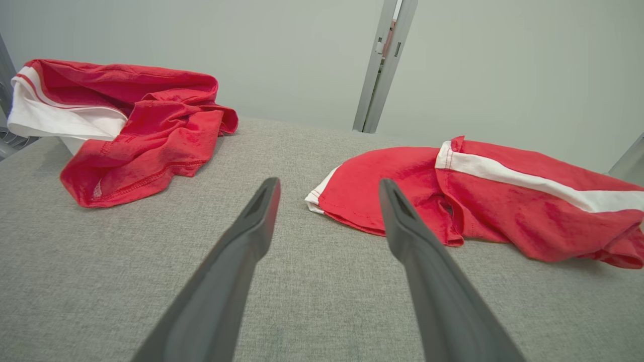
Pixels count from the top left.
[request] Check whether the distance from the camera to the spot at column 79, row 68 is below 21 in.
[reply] yes
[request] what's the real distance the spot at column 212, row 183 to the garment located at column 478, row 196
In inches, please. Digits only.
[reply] 11.1
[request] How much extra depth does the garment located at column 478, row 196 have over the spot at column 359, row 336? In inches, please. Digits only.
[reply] 3.7
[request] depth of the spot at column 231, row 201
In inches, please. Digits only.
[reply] 9.5
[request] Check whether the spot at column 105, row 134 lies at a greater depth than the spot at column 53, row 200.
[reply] yes
